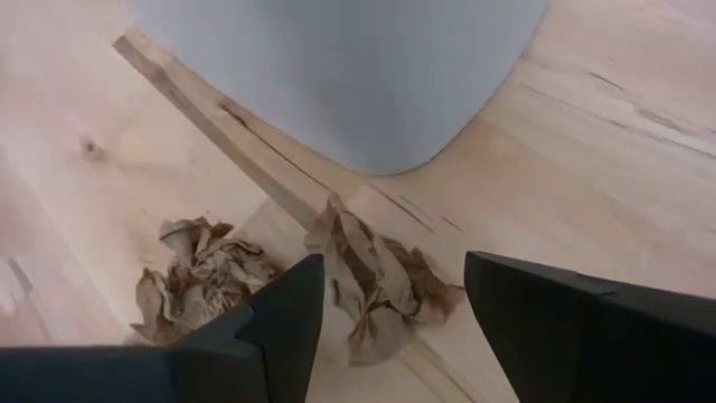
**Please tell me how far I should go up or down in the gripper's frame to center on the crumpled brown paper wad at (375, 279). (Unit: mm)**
22 down

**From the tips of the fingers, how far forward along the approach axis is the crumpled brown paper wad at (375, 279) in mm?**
27

